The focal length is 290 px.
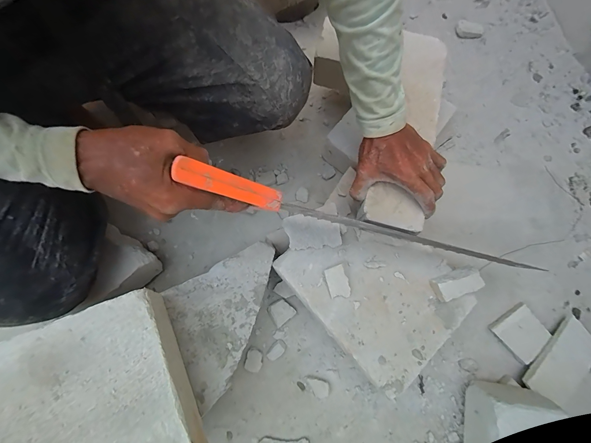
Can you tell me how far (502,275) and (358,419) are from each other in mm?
346

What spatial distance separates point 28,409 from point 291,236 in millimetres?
316

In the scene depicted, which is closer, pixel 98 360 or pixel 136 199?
pixel 136 199

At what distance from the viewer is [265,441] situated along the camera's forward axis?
0.447 meters

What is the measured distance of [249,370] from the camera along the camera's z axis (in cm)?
46.6

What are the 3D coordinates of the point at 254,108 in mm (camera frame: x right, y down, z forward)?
(-49, -134, 341)

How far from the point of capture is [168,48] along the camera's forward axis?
0.322 m

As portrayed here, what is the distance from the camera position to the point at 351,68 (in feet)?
1.080

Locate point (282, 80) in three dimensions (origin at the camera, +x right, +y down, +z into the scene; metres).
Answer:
(-0.014, -0.159, 0.322)

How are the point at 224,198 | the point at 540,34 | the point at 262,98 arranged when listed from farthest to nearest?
the point at 540,34 → the point at 262,98 → the point at 224,198

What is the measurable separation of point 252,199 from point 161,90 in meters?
0.182

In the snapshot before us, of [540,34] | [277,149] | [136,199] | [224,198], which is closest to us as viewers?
[136,199]

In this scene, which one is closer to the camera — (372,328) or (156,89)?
(156,89)

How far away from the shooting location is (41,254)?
324 mm

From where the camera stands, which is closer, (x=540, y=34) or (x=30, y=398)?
(x=30, y=398)

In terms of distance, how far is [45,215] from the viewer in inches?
13.15

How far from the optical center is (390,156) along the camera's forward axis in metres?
0.352

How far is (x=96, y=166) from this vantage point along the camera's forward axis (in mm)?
225

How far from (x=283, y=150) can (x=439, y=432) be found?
0.536 meters

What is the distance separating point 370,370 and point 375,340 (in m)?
0.038

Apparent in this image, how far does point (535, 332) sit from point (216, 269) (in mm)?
519

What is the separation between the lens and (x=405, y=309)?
0.412 m

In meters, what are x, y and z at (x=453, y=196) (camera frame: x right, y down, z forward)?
(0.302, -0.048, 0.539)
